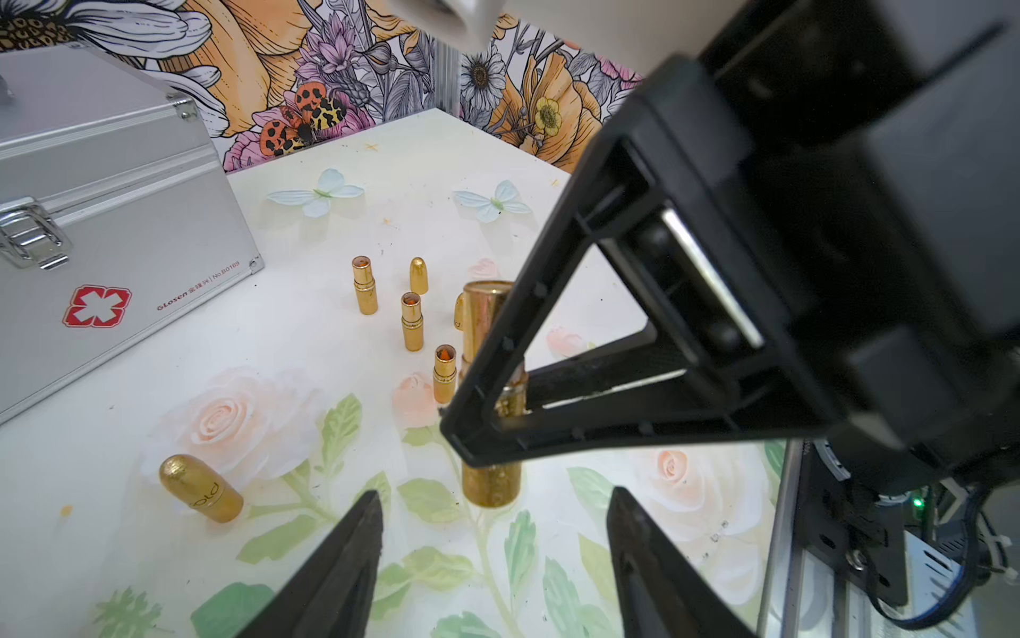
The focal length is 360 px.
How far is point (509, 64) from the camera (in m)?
0.671
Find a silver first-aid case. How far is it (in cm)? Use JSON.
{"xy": [125, 237], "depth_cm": 27.7}
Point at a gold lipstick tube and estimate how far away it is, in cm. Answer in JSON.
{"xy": [363, 264], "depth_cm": 33.9}
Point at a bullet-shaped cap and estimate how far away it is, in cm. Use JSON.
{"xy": [419, 273], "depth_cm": 38.2}
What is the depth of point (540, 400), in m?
0.115
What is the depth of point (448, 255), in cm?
45.0
